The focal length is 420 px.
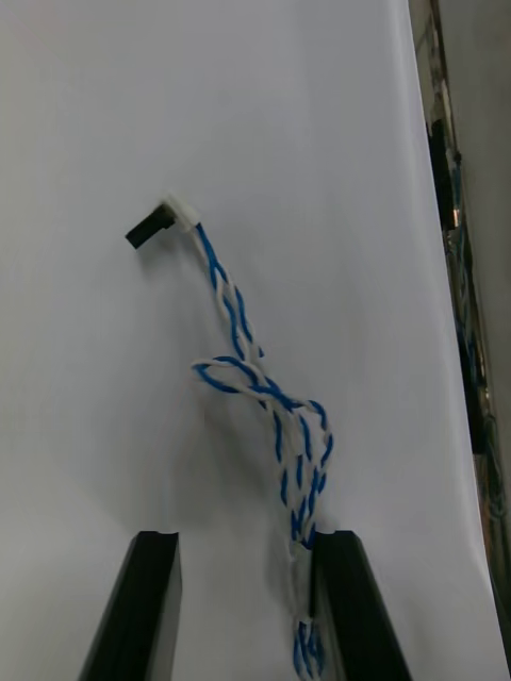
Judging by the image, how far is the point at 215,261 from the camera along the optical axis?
9.7 centimetres

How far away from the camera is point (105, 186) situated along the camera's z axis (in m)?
0.093

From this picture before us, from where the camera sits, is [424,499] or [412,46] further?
[424,499]

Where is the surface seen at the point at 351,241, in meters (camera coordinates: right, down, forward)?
(0.024, -0.023, 0.096)

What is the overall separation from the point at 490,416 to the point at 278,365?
52mm

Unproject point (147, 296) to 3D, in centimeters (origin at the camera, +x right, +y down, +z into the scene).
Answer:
(-2.3, -1.0, 9.9)

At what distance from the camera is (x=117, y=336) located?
0.331 feet

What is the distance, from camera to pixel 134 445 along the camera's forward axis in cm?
10.7

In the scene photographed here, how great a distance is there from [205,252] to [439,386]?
65 mm

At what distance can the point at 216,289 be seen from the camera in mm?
98

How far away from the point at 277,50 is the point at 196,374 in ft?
0.240

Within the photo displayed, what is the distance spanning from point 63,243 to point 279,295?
0.051 m

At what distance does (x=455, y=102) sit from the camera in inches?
3.32

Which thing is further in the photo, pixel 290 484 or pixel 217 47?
pixel 290 484

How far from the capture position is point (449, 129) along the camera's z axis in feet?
0.287

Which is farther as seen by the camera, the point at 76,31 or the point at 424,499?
the point at 424,499

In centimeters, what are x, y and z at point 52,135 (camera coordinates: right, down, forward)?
(-4.2, -4.5, 9.1)

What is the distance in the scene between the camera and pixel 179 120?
90 mm

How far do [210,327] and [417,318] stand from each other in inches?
1.94

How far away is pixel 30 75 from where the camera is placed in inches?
3.48

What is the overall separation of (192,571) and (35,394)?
0.064 metres
